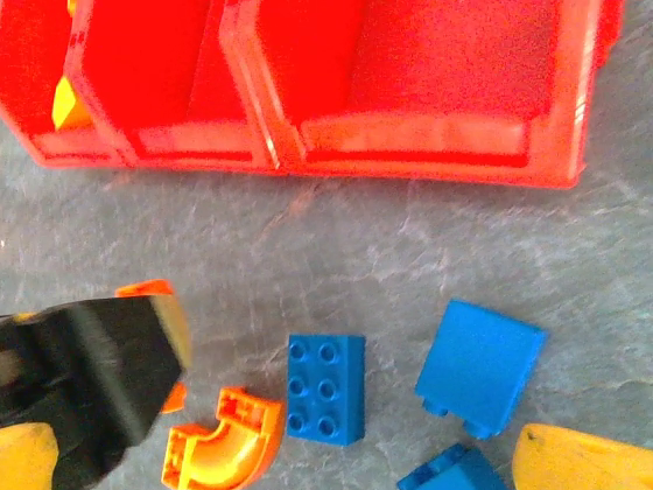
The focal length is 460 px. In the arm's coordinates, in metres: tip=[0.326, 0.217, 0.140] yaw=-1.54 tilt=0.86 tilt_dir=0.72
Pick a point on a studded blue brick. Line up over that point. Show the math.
Studded blue brick: pixel (324, 363)
Spot straight below the gripper: (433, 405)
Error right in the picture: about -0.051 m
Error up in the picture: about 0.015 m
Picture right, in the arm's axes = (cos(yaw), sin(yaw)) = (cos(-1.54), sin(-1.54)) = (0.031, -1.000)
Picture up, in the arm's axes = (-sin(yaw), cos(yaw)) = (1.000, 0.031)
Move = error right * picture right + error up * picture up = -0.051 * (0.031, -1.000) + 0.015 * (1.000, 0.031) = (0.013, 0.051) m
Goal = tip + move = (0.326, 0.217) + (0.013, 0.051) = (0.339, 0.268) m
Distance to move = sqrt(0.013^2 + 0.051^2) = 0.053 m
Already lined up (within 0.02 m)? 0.053 >= 0.02, so no
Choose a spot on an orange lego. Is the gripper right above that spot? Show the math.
Orange lego: pixel (208, 464)
Spot straight below the gripper: (433, 405)
Error right in the picture: about -0.131 m
Error up in the picture: about -0.041 m
Picture right, in the arm's axes = (cos(yaw), sin(yaw)) = (cos(-1.54), sin(-1.54)) = (0.031, -1.000)
Picture up, in the arm's axes = (-sin(yaw), cos(yaw)) = (1.000, 0.031)
Move = error right * picture right + error up * picture up = -0.131 * (0.031, -1.000) + (-0.041) * (1.000, 0.031) = (-0.045, 0.130) m
Goal = tip + move = (0.326, 0.217) + (-0.045, 0.130) = (0.281, 0.347) m
Distance to move = sqrt((-0.045)^2 + 0.130^2) = 0.138 m
Lined up (within 0.02 m)? 0.138 >= 0.02, so no
